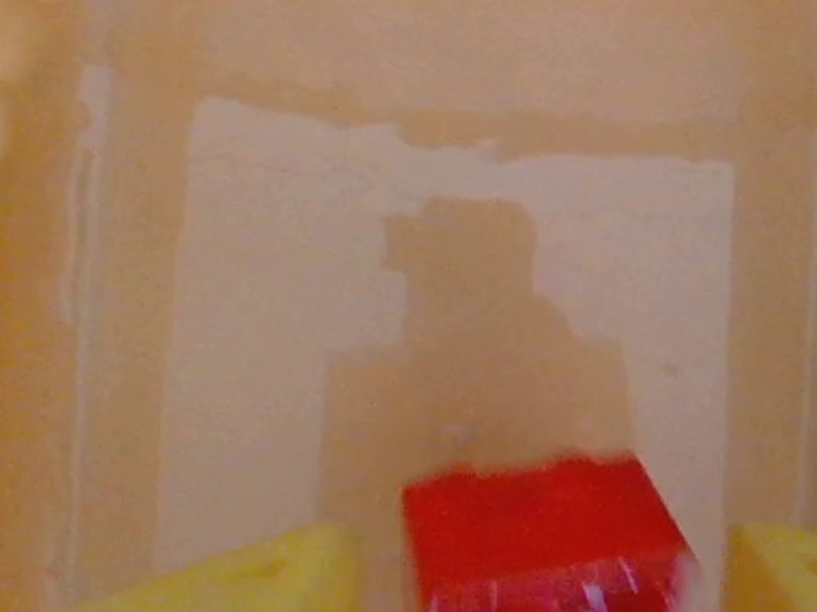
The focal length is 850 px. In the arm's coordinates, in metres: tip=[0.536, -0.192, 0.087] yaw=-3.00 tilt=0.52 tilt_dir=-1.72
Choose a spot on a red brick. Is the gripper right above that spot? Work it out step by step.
Red brick: pixel (545, 580)
Going straight down, the gripper lands at: (521, 527)
Gap right in the image ≈ 0.001 m
Gap up in the image ≈ -0.004 m
Image right, in the arm's axes = (cos(yaw), sin(yaw)) = (cos(-3.00), sin(-3.00)) = (-0.990, -0.141)
Image up, in the arm's axes = (-sin(yaw), cos(yaw)) = (0.141, -0.990)
Move = gap right × image right + gap up × image up = 0.001 × (-0.990, -0.141) + (-0.004) × (0.141, -0.990) = (-0.002, 0.004) m
Goal = tip + move = (0.536, -0.192) + (-0.002, 0.004) = (0.534, -0.188) m
Length of the move = √((-0.002)² + 0.004²) = 0.004 m
Lined up (within 0.02 m)? 0.004 < 0.02, so yes
